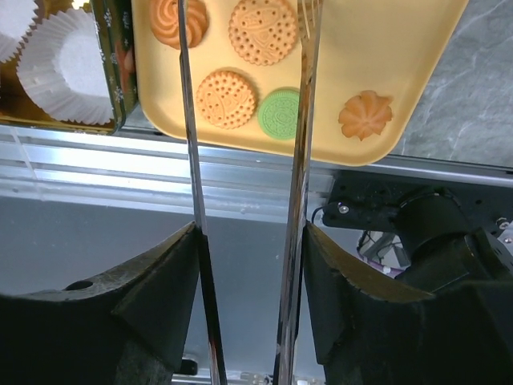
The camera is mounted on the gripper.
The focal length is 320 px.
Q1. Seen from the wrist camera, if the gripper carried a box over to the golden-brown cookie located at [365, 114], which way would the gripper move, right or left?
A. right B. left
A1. A

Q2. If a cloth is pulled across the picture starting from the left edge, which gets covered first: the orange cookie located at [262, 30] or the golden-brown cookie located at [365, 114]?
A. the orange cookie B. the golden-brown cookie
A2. A

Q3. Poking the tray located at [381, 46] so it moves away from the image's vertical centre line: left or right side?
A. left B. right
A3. A

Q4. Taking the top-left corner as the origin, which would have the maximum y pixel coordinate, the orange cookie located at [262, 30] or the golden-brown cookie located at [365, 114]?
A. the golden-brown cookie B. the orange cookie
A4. A

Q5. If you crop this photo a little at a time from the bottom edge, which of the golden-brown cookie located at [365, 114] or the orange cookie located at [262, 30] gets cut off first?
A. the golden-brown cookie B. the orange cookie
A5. A

